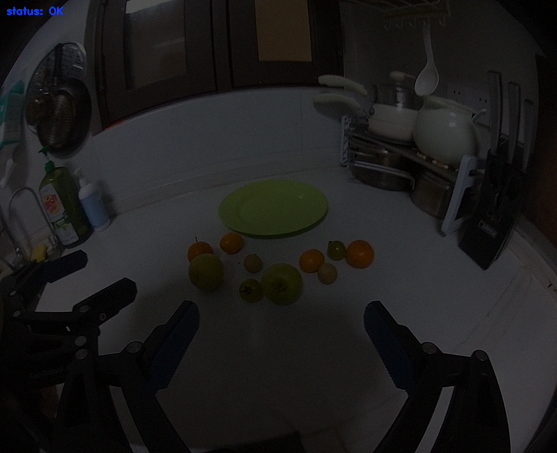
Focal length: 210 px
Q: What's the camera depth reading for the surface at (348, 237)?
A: 35.8 centimeters.
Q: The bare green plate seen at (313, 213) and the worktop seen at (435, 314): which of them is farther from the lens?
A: The bare green plate.
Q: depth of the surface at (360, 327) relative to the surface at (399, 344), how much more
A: 15.1 centimeters.
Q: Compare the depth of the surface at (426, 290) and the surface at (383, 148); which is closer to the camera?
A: The surface at (426, 290).
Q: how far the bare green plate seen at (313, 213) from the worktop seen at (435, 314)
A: 27.4 centimeters.
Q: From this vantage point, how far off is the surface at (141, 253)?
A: 35.1 centimeters.
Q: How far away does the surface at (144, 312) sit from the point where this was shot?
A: 24.8 centimeters.
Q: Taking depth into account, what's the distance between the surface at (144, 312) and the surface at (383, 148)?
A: 57.1 centimeters.
